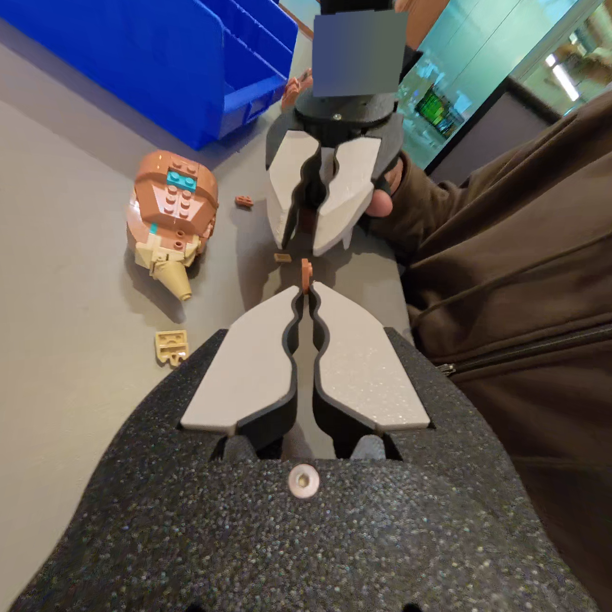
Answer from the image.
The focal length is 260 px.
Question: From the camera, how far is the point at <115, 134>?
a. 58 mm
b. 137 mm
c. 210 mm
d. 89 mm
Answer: c. 210 mm

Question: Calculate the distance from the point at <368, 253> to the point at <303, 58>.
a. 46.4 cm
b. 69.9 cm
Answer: b. 69.9 cm

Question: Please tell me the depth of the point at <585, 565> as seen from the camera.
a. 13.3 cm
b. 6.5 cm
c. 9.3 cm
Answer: a. 13.3 cm

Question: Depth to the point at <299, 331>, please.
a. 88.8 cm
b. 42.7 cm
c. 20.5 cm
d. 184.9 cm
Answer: c. 20.5 cm

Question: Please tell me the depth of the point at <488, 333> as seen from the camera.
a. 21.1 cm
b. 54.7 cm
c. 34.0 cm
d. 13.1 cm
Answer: a. 21.1 cm

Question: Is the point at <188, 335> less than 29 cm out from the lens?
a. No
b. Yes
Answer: b. Yes

